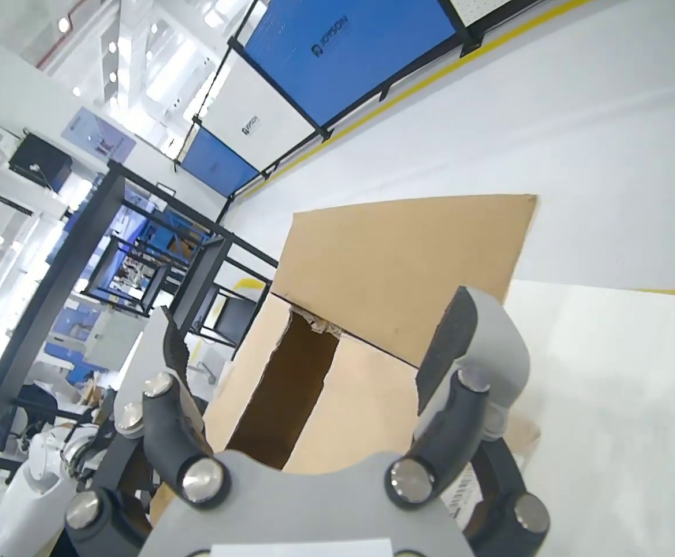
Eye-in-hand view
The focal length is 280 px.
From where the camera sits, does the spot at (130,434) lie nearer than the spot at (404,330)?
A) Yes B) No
A
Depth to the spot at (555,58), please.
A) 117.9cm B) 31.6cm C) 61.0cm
A
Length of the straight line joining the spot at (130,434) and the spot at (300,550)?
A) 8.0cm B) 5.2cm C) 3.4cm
B
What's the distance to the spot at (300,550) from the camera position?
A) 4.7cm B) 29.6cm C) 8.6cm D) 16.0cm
A
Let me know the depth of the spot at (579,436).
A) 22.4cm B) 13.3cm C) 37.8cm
A
